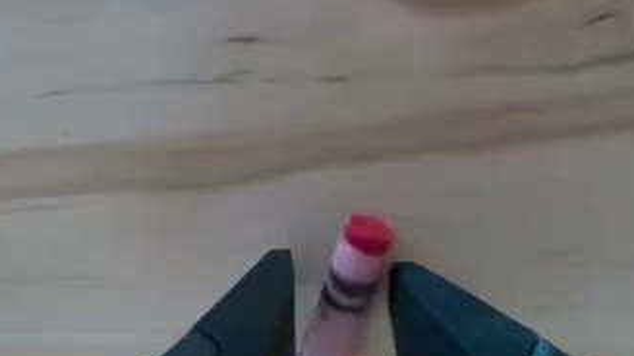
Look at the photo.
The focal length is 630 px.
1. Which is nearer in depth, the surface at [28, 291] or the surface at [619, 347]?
The surface at [619, 347] is closer to the camera.
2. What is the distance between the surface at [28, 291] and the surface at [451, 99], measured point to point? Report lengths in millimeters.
roughly 93 millimeters
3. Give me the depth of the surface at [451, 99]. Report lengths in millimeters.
Estimated at 96 millimeters.
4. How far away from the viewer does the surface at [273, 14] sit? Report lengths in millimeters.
Depth: 98 millimeters.
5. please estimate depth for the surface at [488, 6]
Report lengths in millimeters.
Maybe 91 millimeters.
